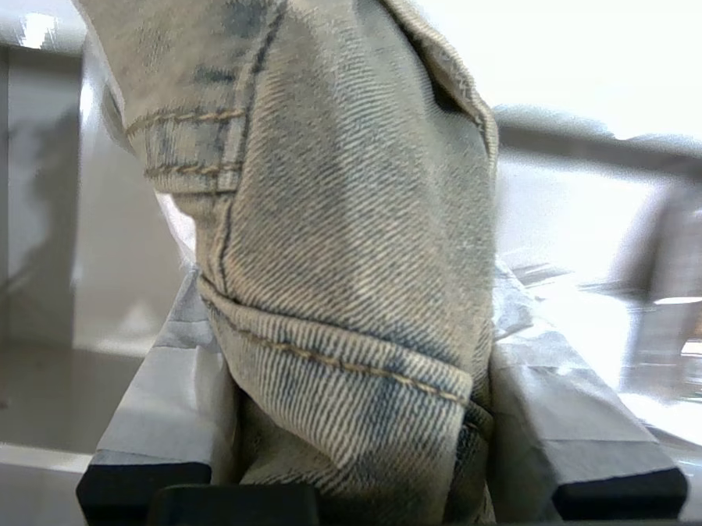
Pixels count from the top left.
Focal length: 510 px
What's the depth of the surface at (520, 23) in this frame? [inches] It's about 10.6 inches away.
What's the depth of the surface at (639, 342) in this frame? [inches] It's about 19.8 inches away.
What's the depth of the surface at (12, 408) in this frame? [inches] It's about 14.0 inches away.
